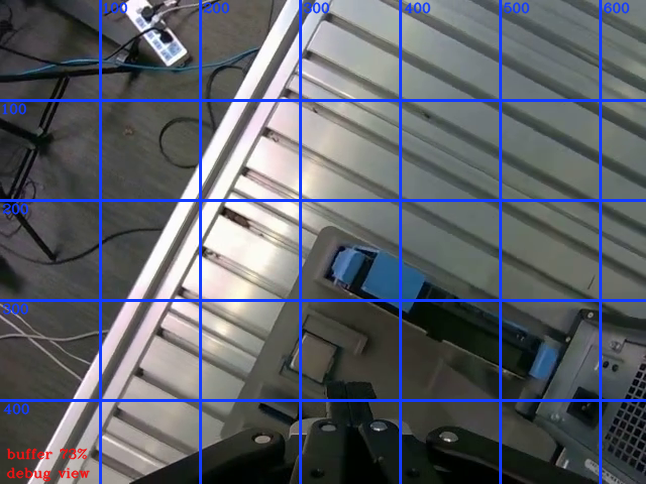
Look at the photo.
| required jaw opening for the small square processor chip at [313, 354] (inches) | 1.4 |
